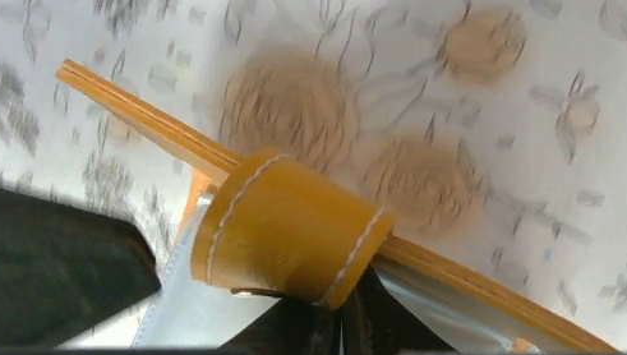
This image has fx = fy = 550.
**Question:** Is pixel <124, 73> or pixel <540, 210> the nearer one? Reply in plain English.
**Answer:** Pixel <540, 210> is closest.

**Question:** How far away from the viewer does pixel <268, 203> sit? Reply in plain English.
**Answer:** 10.6 centimeters or so.

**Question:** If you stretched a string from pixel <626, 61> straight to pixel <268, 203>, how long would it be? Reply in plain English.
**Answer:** Roughly 9.1 centimeters in a straight line.

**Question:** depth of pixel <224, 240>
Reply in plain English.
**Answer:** The camera is 10.6 centimeters from pixel <224, 240>.

